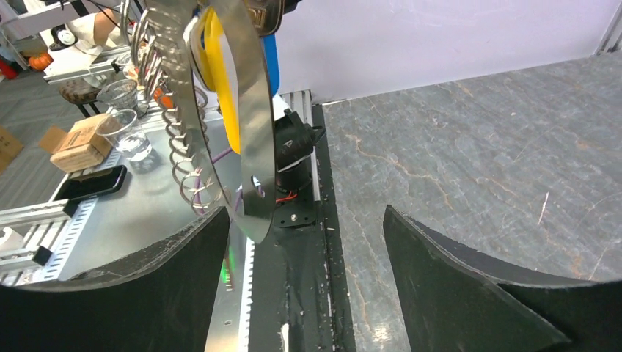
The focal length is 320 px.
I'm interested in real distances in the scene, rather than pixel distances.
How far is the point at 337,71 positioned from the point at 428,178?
1.213ft

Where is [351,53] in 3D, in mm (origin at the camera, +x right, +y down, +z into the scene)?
(99, -290, 740)

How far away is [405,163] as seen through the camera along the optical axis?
587 mm

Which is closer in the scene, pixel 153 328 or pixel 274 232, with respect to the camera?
pixel 153 328

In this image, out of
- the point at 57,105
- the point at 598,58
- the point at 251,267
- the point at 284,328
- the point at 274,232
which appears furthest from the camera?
the point at 57,105

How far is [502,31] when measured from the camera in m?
0.718

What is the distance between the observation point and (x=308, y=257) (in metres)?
0.486

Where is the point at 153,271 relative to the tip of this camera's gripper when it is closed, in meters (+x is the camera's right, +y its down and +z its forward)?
(-0.037, 0.006, -0.070)

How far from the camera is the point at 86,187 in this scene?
67.7 cm

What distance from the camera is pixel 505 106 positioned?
2.110 ft

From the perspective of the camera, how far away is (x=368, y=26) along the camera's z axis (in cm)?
69.8

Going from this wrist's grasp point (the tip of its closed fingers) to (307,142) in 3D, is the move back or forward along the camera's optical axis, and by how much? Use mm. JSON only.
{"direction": "forward", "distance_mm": 337}

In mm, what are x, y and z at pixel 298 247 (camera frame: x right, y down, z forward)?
(-17, 112, 501)

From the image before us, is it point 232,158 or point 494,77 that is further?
point 494,77

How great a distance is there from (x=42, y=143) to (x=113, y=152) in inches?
5.68

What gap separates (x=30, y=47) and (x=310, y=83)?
4238 millimetres

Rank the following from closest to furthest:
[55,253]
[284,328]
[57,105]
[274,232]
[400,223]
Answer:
[400,223], [284,328], [274,232], [55,253], [57,105]

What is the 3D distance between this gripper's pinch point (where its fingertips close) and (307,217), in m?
0.386

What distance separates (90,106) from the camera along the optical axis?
4.657 ft

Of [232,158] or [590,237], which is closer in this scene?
[590,237]

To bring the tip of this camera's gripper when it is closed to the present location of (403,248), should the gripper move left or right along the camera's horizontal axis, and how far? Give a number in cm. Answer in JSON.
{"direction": "right", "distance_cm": 3.8}

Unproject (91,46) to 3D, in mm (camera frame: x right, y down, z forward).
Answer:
(-807, -482, 1157)

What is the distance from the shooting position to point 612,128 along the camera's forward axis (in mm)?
559

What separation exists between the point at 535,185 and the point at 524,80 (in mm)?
314

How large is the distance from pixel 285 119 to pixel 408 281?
391mm

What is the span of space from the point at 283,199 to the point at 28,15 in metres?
0.562

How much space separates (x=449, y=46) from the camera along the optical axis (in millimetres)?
739
